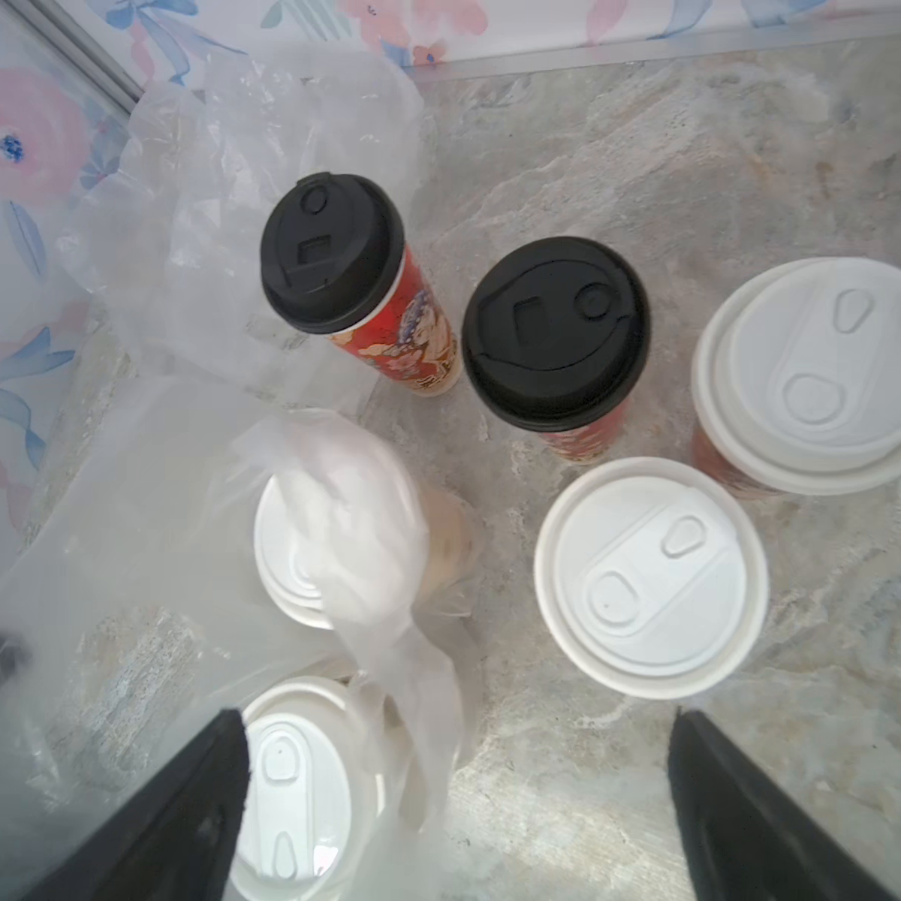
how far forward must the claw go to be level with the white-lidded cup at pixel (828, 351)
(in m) 0.126m
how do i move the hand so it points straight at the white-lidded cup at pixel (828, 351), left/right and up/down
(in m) right by 0.136m; up by 0.034m
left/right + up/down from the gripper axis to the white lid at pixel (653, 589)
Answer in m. right by 0.069m; down by 0.042m
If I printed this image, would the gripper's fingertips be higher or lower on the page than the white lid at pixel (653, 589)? lower
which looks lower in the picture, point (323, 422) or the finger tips the finger tips
